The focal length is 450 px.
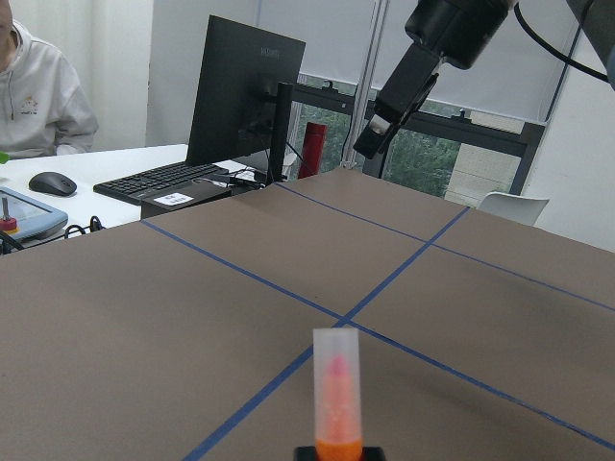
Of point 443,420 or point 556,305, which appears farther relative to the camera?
point 556,305

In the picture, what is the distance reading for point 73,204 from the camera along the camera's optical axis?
1017 mm

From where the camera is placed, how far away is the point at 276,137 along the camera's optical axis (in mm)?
1229

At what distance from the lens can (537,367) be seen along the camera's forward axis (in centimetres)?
56.9

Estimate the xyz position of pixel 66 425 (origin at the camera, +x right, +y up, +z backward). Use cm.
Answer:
(-19.6, -15.8, -36.1)

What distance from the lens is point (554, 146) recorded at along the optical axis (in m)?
2.165

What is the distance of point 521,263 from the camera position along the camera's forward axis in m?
0.910

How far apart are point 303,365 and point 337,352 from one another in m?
0.347

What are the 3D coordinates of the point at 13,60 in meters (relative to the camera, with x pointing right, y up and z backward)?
(-0.788, 0.461, -1.189)

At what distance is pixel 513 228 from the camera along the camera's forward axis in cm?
113.4

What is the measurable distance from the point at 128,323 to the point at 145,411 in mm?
136

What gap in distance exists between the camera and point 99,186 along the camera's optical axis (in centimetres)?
111.7

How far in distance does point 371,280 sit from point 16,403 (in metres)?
0.488

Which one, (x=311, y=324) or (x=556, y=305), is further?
(x=556, y=305)

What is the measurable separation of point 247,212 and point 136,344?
450 mm

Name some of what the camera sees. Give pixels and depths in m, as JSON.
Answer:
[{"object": "monitor", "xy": [245, 101], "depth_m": 1.101}]

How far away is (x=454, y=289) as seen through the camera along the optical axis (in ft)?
2.417

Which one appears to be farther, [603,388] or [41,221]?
[41,221]
